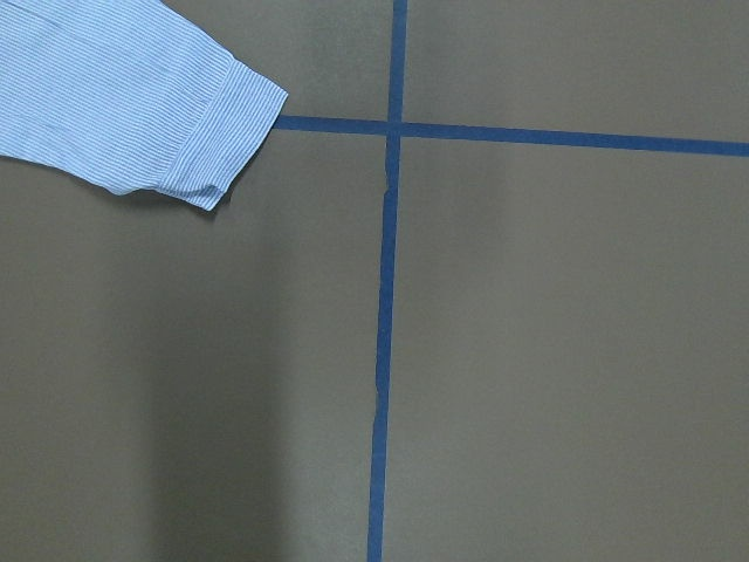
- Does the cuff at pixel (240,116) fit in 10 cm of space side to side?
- Yes.
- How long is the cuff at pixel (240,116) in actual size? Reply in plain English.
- I'd put the cuff at pixel (240,116) at 10.2 cm.
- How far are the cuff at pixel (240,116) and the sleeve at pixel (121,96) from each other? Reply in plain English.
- I get 8.4 cm.
